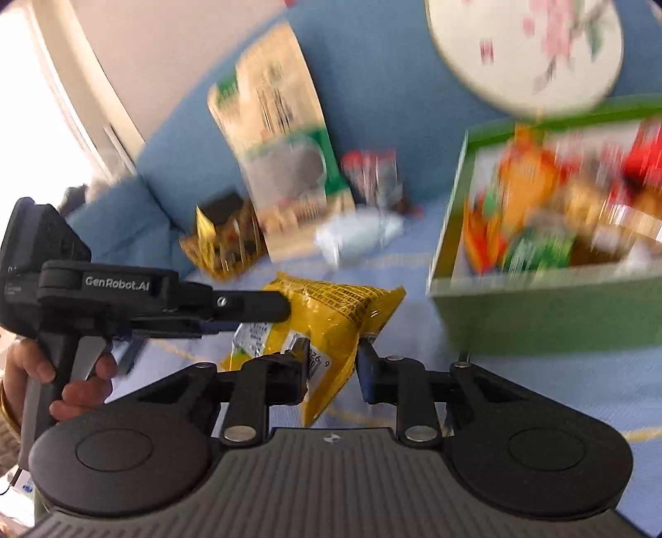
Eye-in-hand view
i need the depth for the surface at x=420, y=142
Measure in cm. Return JSON. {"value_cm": 31.8}
Quick one: depth of the surface at x=365, y=225? Measure in cm. Return JSON. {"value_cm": 31.8}
Tell me how far into the scene the surface at x=278, y=343 sits, measured from the camera. Measure in cm. Return JSON. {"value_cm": 16.0}
Can you tell how far the surface at x=219, y=354 is from the camera? Measure in cm. Return JSON. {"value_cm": 32.1}
Tell me how far into the scene the surface at x=263, y=181 sits, measured from the camera. Measure in cm. Return JSON. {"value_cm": 37.8}
Compare the depth of the surface at x=265, y=24 and the surface at x=526, y=174; which is closer to the camera? Return JSON. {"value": "surface at x=526, y=174"}
Work out how far the surface at x=420, y=142 is from the surface at x=526, y=174. Measure in cm. Return JSON. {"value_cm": 18.7}
